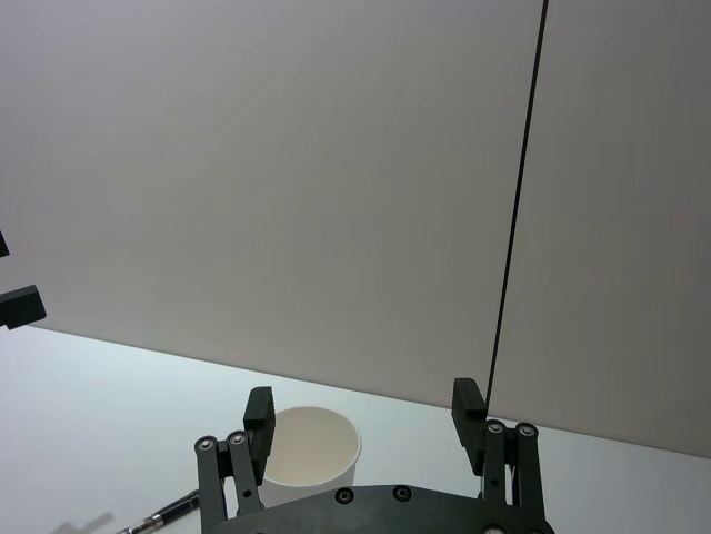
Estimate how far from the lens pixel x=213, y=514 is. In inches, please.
4.5 in, roughly.
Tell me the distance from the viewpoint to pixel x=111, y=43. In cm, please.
51.4 cm from the camera.
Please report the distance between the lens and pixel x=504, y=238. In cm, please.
I'd say 46.4 cm.
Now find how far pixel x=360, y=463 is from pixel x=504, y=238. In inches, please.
Estimated: 11.2 in.
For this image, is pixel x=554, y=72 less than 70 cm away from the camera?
Yes
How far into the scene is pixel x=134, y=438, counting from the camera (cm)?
It's roughly 48.9 cm from the lens.
